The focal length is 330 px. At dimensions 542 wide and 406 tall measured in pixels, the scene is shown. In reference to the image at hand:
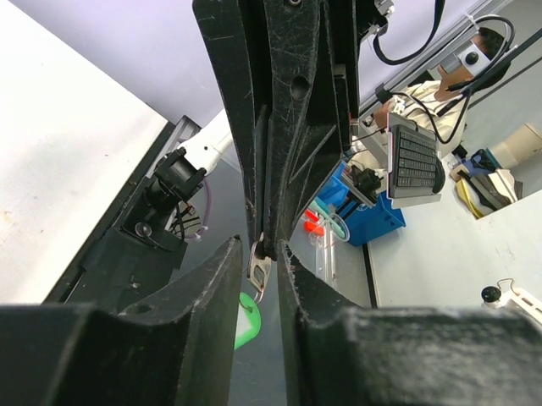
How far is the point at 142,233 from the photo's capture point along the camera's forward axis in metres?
0.576

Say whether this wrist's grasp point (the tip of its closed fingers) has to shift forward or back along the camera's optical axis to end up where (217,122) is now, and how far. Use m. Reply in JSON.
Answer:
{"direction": "forward", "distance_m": 0.380}

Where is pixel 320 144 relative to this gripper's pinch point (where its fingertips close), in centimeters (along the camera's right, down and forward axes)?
(3.2, -5.0, 2.4)

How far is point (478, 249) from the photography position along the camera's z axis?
88.58 inches

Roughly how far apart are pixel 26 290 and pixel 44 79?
1.351ft

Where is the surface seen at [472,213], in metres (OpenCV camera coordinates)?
(1.512, 0.050, 2.459)

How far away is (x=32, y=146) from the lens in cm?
53.7

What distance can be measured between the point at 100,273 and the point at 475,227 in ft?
8.352

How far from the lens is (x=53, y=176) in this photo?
538 millimetres

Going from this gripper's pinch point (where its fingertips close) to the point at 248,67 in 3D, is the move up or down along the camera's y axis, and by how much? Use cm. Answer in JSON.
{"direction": "up", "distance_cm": 7.8}

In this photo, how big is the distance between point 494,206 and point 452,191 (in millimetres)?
355

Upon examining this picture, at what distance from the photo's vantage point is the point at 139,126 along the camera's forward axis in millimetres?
732

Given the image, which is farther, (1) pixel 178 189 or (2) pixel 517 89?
(2) pixel 517 89

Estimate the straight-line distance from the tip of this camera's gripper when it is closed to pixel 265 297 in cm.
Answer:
60.9

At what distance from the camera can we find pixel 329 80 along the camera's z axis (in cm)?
15.9

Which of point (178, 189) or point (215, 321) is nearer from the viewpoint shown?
point (215, 321)

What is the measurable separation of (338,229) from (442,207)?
199.7 centimetres

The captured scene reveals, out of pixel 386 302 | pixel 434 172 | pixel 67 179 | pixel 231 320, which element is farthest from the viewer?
pixel 386 302

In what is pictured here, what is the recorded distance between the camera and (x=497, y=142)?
111.76 inches

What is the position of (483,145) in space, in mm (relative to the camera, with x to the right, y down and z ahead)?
(1902, -540, 2917)

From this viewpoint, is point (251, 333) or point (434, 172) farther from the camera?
point (434, 172)

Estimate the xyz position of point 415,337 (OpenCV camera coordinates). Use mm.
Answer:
(14, 12, 32)

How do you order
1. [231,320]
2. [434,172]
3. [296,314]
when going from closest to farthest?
[296,314], [231,320], [434,172]

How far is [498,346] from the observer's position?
31 mm

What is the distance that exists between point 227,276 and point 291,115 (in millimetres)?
78

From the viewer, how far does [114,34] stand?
71.5cm

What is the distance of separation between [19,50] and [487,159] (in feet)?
9.895
